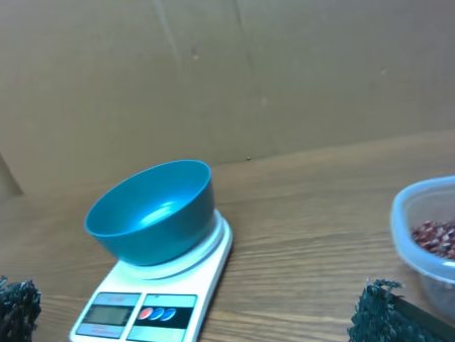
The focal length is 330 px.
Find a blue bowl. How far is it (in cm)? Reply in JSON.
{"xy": [153, 237], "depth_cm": 34.6}
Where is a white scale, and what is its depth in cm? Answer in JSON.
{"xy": [144, 314], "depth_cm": 34.9}
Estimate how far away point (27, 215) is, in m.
0.848
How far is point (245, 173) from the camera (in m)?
0.617
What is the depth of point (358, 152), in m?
0.539
